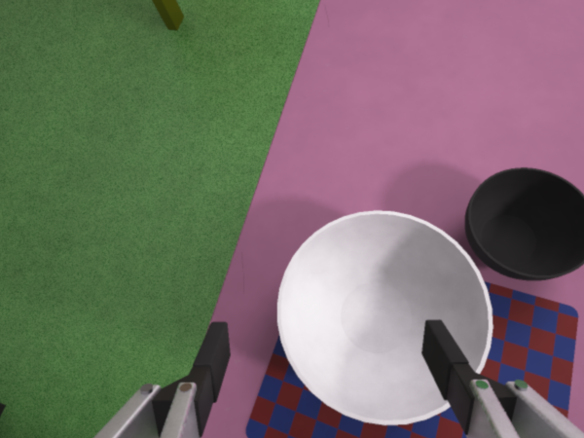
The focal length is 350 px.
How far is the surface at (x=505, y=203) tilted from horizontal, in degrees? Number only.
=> 45
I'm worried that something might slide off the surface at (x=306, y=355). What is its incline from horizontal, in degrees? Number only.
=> 63
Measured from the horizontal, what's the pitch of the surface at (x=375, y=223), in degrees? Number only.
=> 76
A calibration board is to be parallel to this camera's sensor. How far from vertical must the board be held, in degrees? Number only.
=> 65
